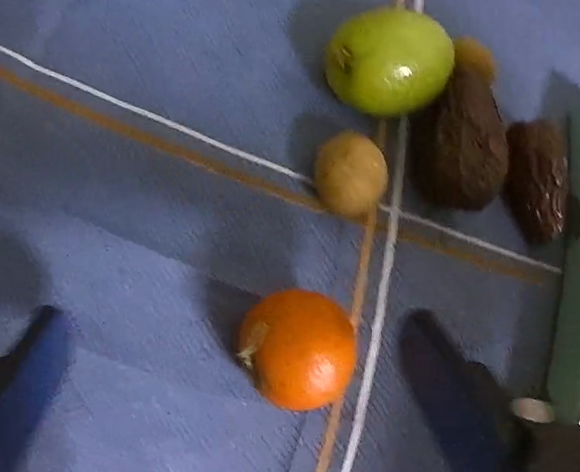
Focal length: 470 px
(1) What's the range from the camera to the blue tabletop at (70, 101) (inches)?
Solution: approximately 5.3 inches
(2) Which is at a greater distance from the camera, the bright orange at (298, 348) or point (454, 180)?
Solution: point (454, 180)
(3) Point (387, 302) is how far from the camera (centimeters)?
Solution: approximately 16.9 centimeters
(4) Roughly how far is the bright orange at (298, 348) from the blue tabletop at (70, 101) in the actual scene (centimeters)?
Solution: approximately 10.3 centimeters
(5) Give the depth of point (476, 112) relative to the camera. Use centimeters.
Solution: approximately 16.2 centimeters
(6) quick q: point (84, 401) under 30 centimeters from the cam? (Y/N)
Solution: Y
